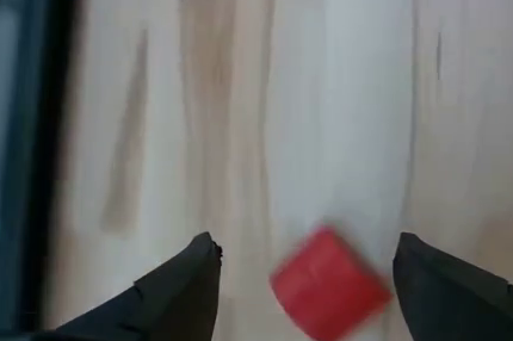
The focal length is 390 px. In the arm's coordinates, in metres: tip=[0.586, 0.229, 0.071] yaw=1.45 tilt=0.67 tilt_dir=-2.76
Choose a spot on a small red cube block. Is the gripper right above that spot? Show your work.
Small red cube block: at (328, 286)
Spot straight below the gripper: (315, 257)
Offset right in the picture ~ 0.003 m
Offset up in the picture ~ -0.009 m
Picture right, in the arm's axes = (cos(yaw), sin(yaw)) = (cos(1.45), sin(1.45)) = (0.121, 0.993)
Picture up, in the arm's axes = (-sin(yaw), cos(yaw)) = (-0.993, 0.121)
Move = offset right * picture right + offset up * picture up = 0.003 * (0.121, 0.993) + (-0.009) * (-0.993, 0.121) = (0.009, 0.002) m
Target = tip + move = (0.586, 0.229) + (0.009, 0.002) = (0.595, 0.231) m
Distance to move = sqrt(0.009**2 + 0.002**2) = 0.009 m
Lined up (within 0.02 m)? 0.009 < 0.02, so yes
